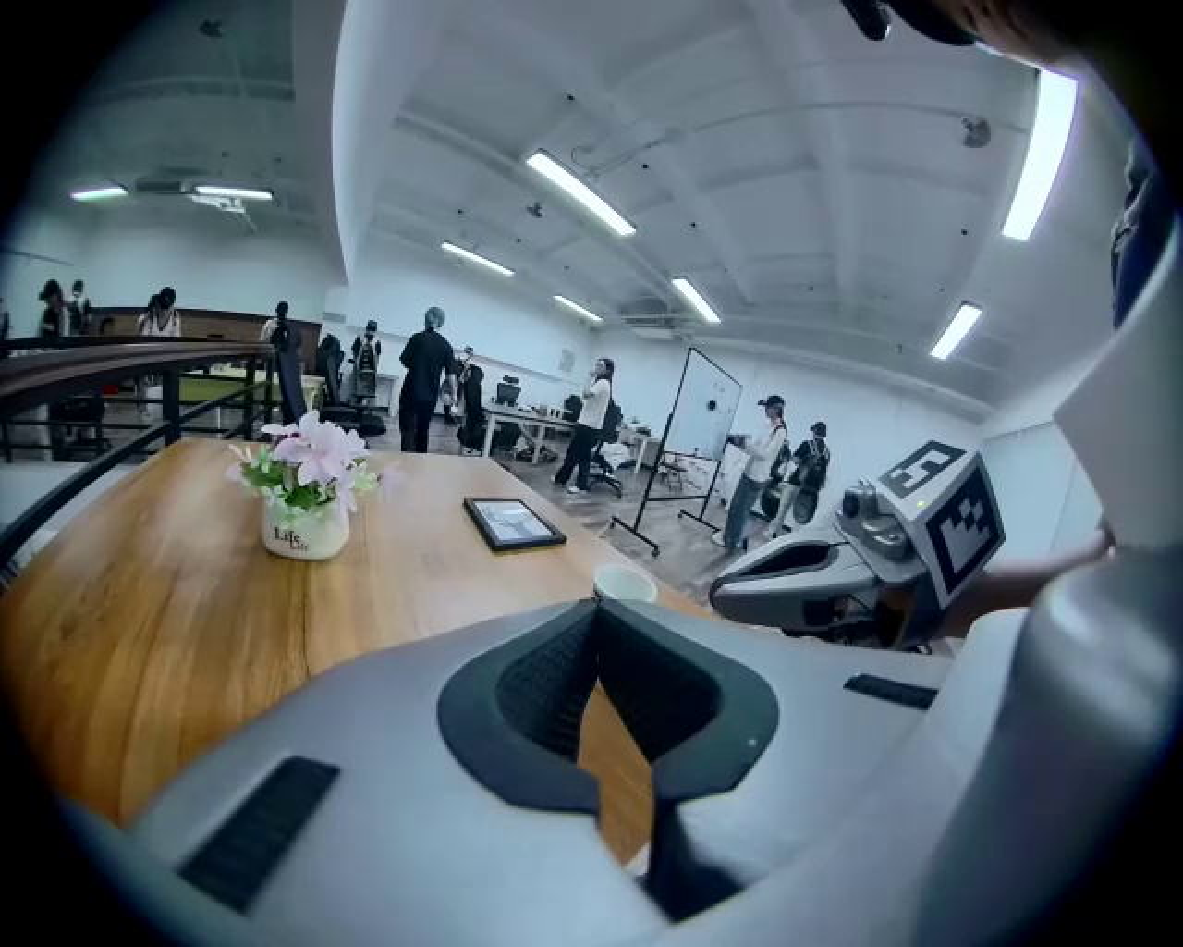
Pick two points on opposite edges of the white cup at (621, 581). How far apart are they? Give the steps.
True size ≈ 7.8 cm
Opposite edges: (593, 580), (656, 584)
Apparent size = sqrt((656 - 593)^2 + (584 - 580)^2) = 63 px
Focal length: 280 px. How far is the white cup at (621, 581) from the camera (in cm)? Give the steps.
Distance = focal length * true size / apparent size = 280 * 7.8 / 63 = 34.7 cm
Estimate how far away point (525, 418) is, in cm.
306.4
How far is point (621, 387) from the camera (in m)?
6.030
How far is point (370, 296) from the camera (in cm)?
367.9
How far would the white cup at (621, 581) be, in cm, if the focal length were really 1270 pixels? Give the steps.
Distance = focal length * true size / apparent size = 1270 * 7.8 / 63 = 157.2 cm
